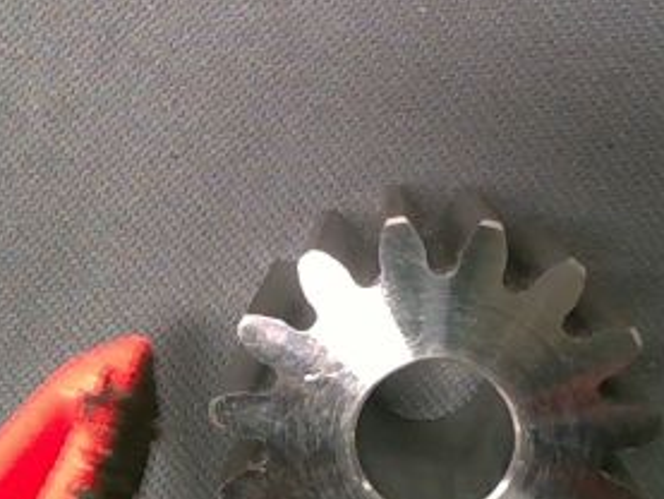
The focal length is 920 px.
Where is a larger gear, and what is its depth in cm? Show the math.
Pixel: (305, 493)
Endpoints: (245, 459), (621, 401)
Span in pixels = √((621 − 245)² + (459 − 401)²) = 380 px
True span ≈ 3.6 cm
Distance = focal length × true span / span in pixels = 920 × 3.6 / 380 = 8.7 cm
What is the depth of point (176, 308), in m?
0.109
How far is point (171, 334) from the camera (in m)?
0.110
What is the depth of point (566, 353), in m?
0.085
